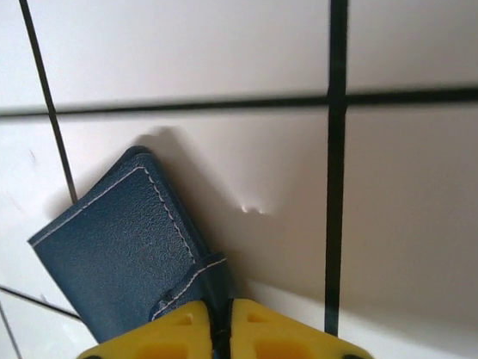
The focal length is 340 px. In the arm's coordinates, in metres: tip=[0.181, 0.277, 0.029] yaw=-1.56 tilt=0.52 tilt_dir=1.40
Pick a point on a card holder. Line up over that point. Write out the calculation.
Card holder: pixel (115, 255)
Going straight down, the gripper lands at: (249, 283)
Offset right in the picture ≈ -0.042 m
Offset up in the picture ≈ 0.006 m
Picture right, in the arm's axes = (cos(yaw), sin(yaw)) = (cos(-1.56), sin(-1.56)) = (0.011, -1.000)
Picture up, in the arm's axes = (-sin(yaw), cos(yaw)) = (1.000, 0.011)
Move = offset right × picture right + offset up × picture up = -0.042 × (0.011, -1.000) + 0.006 × (1.000, 0.011) = (0.006, 0.042) m
Target = tip + move = (0.181, 0.277) + (0.006, 0.042) = (0.187, 0.319) m
Length of the move = √(0.006² + 0.042²) = 0.042 m
Lined up already (within 0.02 m)? 0.042 ≥ 0.02, so no
